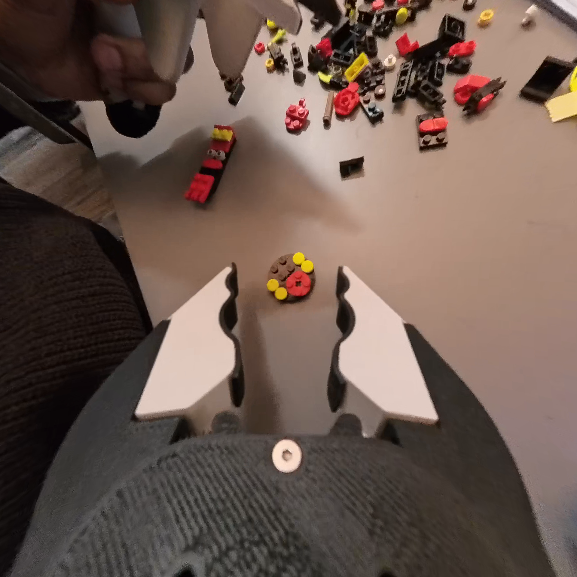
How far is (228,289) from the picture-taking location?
10.8 cm

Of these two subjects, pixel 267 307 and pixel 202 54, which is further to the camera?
pixel 202 54

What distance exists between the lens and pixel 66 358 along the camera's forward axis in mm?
129

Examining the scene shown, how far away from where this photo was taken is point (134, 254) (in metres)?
0.198

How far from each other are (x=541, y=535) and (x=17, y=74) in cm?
37.1

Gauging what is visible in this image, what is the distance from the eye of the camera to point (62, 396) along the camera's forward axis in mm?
124

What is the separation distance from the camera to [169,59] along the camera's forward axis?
109mm

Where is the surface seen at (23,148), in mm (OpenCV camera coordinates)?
(-1600, -847, 1460)

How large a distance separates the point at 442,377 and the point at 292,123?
0.194 metres

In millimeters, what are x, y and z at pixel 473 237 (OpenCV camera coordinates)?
(109, -30, 142)

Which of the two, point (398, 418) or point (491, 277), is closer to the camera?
point (398, 418)

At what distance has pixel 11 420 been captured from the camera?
0.111 meters

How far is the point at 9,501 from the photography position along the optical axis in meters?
0.103

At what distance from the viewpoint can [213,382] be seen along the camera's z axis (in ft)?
0.225

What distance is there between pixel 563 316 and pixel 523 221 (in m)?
0.055

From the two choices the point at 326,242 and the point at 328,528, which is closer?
the point at 328,528

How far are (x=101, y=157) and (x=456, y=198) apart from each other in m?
0.301
